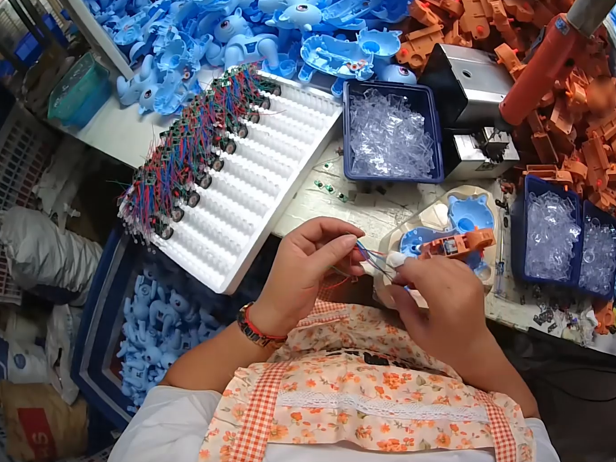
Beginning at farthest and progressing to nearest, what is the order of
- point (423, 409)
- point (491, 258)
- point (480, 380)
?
point (491, 258) > point (480, 380) > point (423, 409)

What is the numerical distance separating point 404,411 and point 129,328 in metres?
0.943

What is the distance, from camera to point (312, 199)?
412mm

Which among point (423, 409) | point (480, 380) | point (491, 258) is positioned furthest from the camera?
point (491, 258)

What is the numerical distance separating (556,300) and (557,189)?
0.198 m

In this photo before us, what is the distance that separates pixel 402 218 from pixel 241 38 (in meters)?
0.464

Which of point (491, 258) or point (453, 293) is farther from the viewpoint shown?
point (491, 258)

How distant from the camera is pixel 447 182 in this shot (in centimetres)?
40.4

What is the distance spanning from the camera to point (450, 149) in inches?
13.54

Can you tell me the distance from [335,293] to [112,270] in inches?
30.36

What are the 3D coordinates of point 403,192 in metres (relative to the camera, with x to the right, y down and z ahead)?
(0.148, -0.060, 0.408)

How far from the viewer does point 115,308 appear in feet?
2.708

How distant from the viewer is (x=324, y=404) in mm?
190

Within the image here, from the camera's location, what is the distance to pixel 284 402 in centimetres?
19.2

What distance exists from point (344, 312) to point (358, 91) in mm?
354

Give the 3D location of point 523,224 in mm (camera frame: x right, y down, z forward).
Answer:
(315, -8, 313)

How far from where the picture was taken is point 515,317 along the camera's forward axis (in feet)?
1.094

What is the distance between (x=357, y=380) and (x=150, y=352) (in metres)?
0.816

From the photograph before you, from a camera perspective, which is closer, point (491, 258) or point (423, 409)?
point (423, 409)

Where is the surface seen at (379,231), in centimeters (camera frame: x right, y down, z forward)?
(10.3, 0.0, 39.0)

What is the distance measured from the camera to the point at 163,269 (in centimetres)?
82.2

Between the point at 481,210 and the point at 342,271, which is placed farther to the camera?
the point at 481,210

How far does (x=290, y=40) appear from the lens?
0.463 m
